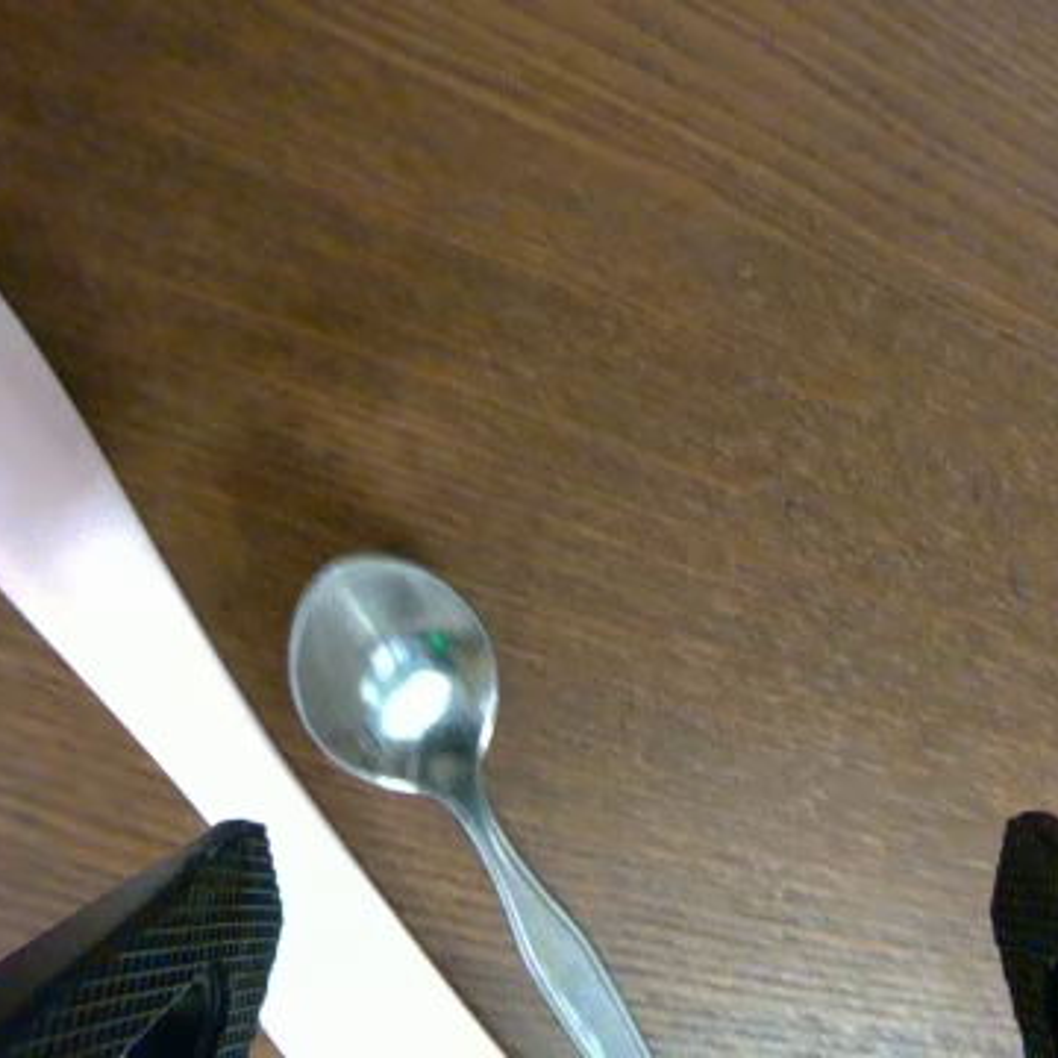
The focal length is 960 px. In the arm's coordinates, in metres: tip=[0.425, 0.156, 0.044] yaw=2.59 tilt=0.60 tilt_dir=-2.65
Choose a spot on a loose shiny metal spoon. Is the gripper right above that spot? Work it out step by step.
Loose shiny metal spoon: pixel (398, 683)
Going straight down, the gripper lands at: (518, 766)
Error right in the picture ≈ -0.019 m
Error up in the picture ≈ 0.014 m
Picture right, in the arm's axes = (cos(yaw), sin(yaw)) = (cos(2.59), sin(2.59)) = (-0.852, 0.524)
Picture up, in the arm's axes = (-sin(yaw), cos(yaw)) = (-0.524, -0.852)
Move = error right · picture right + error up · picture up = -0.019 · (-0.852, 0.524) + 0.014 · (-0.524, -0.852) = (0.009, -0.022) m
New position = tip + move = (0.425, 0.156) + (0.009, -0.022) = (0.434, 0.134) m
Length of the move = √(0.009² + (-0.022)²) = 0.024 m
Lined up (within 0.02 m)? 0.024 ≥ 0.02, so no
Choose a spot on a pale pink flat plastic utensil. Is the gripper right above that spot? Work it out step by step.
Pale pink flat plastic utensil: pixel (24, 530)
Going straight down, the gripper lands at: (518, 766)
Error right in the picture ≈ -0.067 m
Error up in the picture ≈ 0.034 m
Picture right, in the arm's axes = (cos(yaw), sin(yaw)) = (cos(2.59), sin(2.59)) = (-0.852, 0.524)
Picture up, in the arm's axes = (-sin(yaw), cos(yaw)) = (-0.524, -0.852)
Move = error right · picture right + error up · picture up = -0.067 · (-0.852, 0.524) + 0.034 · (-0.524, -0.852) = (0.039, -0.064) m
New position = tip + move = (0.425, 0.156) + (0.039, -0.064) = (0.464, 0.092) m
Length of the move = √(0.039² + (-0.064)²) = 0.075 m
Lined up (within 0.02 m)? 0.075 ≥ 0.02, so no
